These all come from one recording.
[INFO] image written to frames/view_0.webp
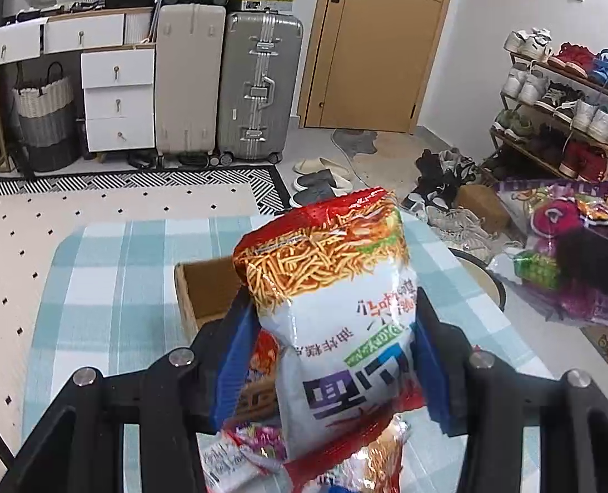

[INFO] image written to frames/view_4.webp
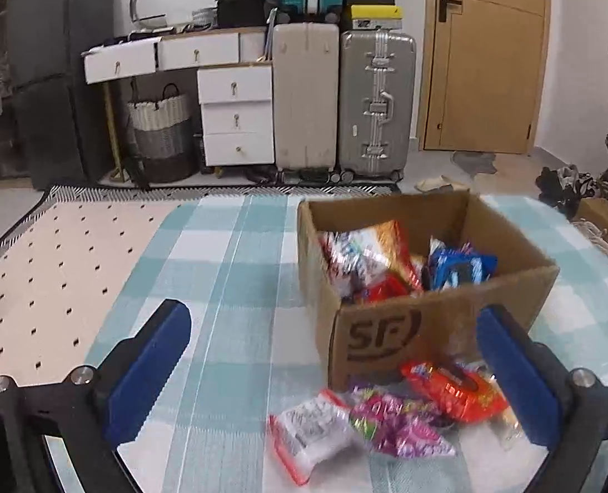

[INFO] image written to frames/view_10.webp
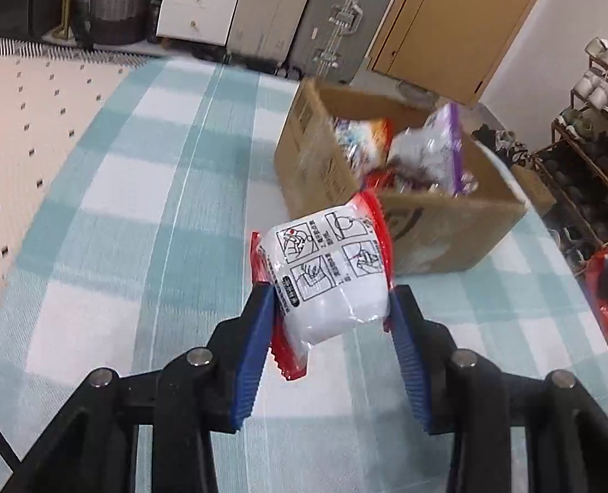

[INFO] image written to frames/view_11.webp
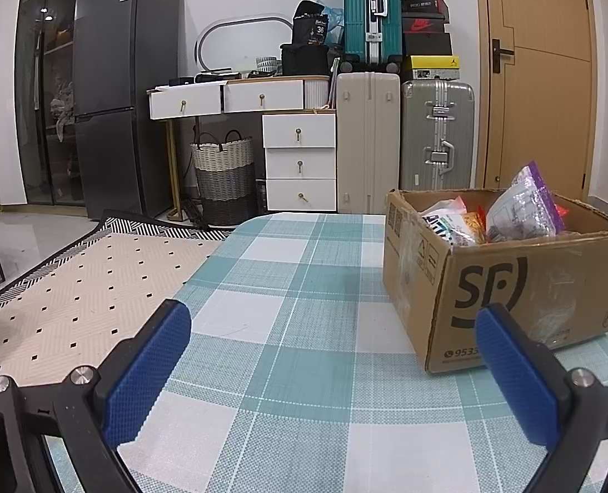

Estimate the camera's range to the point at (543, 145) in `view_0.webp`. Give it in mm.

Roughly 1258 mm

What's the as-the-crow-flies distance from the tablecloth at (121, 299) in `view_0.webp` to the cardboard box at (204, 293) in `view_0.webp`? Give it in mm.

Roughly 141 mm

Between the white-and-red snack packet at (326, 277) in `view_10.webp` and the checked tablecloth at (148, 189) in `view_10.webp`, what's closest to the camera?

The white-and-red snack packet

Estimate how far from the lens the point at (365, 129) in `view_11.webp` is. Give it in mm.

Roughly 1486 mm

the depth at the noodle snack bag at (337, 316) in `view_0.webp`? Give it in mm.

Roughly 104 mm

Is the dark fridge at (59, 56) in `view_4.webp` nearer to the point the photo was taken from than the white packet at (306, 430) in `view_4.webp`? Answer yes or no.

No

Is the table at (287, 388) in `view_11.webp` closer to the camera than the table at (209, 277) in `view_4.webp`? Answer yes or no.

Yes

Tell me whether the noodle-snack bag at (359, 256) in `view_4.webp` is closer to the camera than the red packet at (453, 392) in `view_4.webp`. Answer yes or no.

No

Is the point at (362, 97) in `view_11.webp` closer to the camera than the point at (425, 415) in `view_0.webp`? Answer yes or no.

No

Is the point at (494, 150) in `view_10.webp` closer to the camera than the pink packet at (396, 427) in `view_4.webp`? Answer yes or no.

No

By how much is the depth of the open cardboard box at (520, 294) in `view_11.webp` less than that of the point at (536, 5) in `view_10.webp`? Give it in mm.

1327 mm

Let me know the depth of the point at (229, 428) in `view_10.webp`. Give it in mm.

Roughly 72 mm

